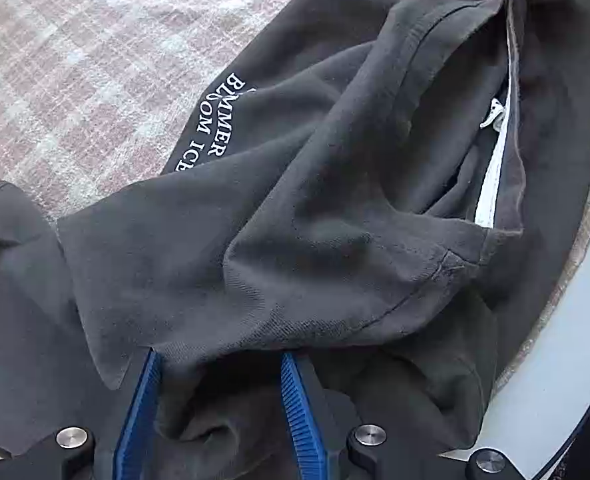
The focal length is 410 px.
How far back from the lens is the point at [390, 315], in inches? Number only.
4.6
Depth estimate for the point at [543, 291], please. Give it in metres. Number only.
0.184
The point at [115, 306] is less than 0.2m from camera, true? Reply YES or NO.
YES
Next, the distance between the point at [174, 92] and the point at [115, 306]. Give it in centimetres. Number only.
12.4
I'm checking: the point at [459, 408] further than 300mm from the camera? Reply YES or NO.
NO
